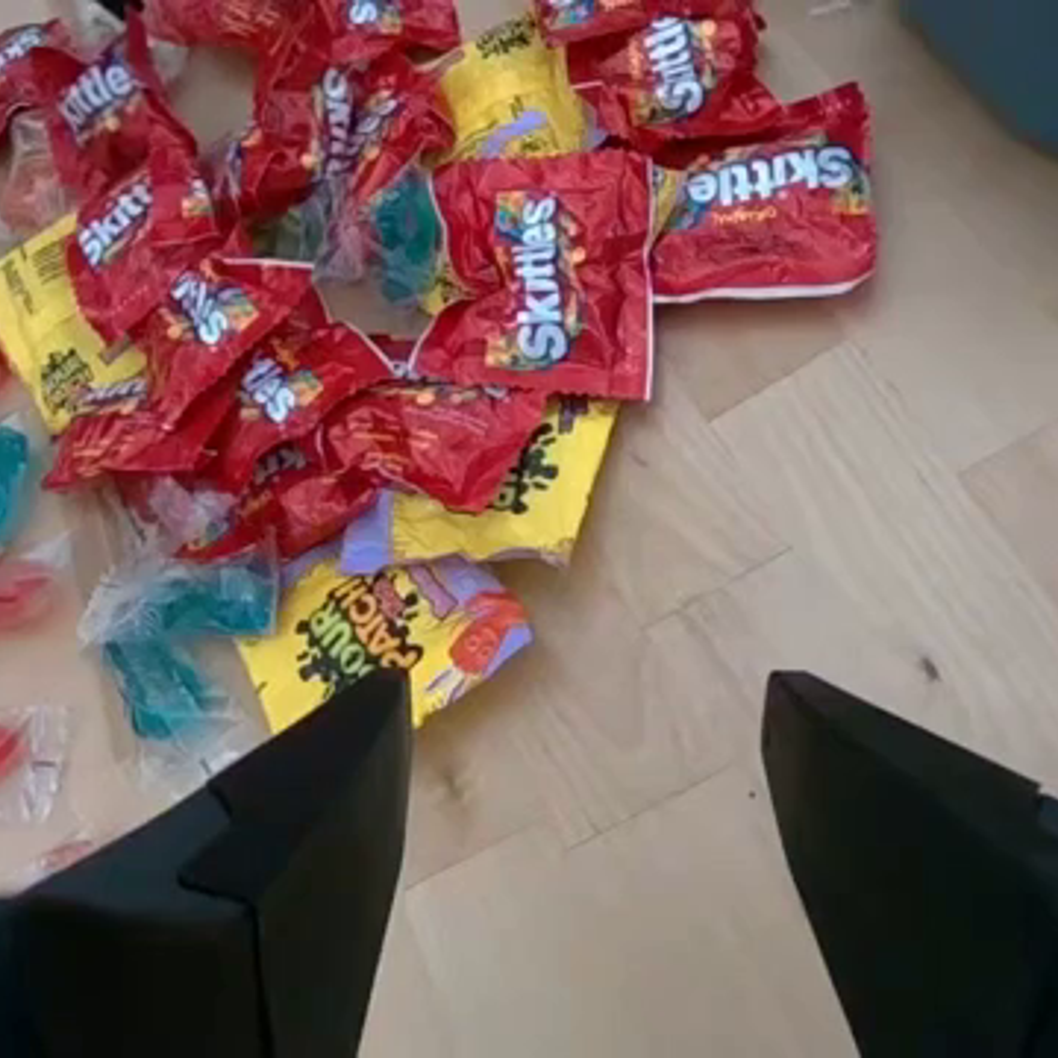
### What's the actual width across the red packet at (542, 216)?
About 6.0 cm.

### Range to the yellow packet at (418, 618)?
About 27.1 cm.

